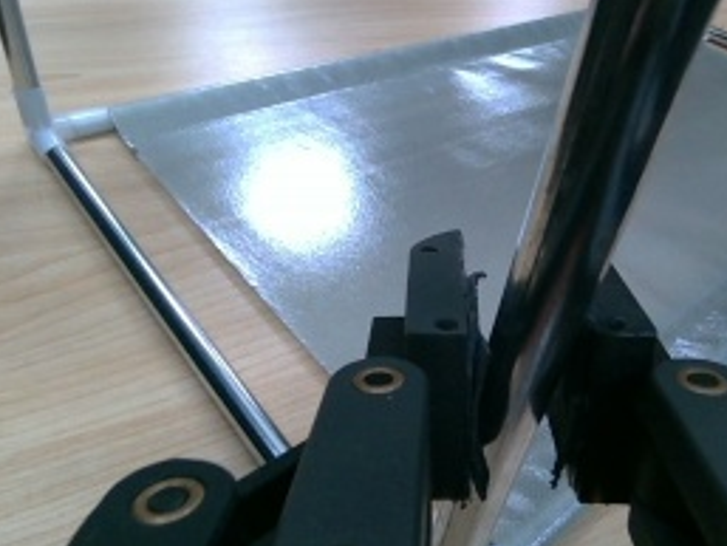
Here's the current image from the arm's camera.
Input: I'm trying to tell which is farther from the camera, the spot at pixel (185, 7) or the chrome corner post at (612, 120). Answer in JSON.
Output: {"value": "spot at pixel (185, 7)"}
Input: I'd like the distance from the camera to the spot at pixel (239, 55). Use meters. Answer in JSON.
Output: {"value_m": 0.379}
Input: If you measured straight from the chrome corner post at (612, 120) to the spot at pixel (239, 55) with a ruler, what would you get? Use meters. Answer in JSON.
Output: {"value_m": 0.350}
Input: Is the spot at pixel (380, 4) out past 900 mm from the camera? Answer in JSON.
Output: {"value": false}
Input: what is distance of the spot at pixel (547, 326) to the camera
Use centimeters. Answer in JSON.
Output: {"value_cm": 7.9}
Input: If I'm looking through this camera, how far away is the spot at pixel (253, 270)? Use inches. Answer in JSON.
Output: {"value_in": 9.4}
